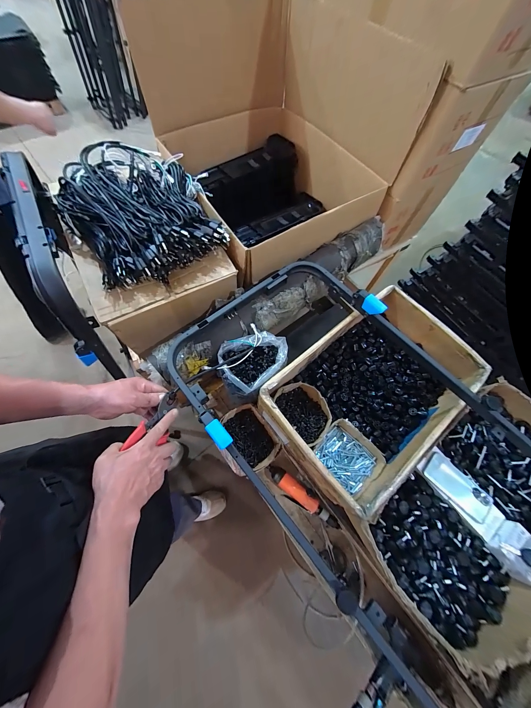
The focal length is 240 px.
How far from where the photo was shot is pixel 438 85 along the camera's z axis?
56.3 centimetres

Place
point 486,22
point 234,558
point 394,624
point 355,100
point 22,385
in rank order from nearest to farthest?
point 22,385 → point 486,22 → point 394,624 → point 355,100 → point 234,558

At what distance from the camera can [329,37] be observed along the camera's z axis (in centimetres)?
69.4

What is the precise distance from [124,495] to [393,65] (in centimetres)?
114.7

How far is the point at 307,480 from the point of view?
69.0cm

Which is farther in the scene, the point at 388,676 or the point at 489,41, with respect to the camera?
the point at 388,676

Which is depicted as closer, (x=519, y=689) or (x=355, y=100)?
(x=519, y=689)

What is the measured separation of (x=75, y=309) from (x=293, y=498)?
27.77 inches

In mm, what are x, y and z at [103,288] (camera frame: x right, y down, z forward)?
(-397, -161, 594)

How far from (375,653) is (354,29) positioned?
5.133 feet

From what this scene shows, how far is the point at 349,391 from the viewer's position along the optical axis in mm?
714

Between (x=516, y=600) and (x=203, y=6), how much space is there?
5.575 ft

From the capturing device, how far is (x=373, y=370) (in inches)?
28.54

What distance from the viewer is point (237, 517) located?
121.4 cm

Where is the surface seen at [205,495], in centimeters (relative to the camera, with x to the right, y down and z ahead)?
(-30.4, 71.3, 122.5)

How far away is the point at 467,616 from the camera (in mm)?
516

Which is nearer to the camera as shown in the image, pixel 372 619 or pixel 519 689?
pixel 372 619

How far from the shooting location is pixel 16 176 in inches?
21.33

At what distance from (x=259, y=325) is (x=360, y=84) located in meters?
0.803

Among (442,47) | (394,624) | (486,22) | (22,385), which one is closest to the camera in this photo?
(22,385)

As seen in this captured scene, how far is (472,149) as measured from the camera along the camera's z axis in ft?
2.489

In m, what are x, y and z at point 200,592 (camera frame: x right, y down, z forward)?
(-0.288, 1.065, 1.085)

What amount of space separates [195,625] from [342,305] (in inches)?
54.85
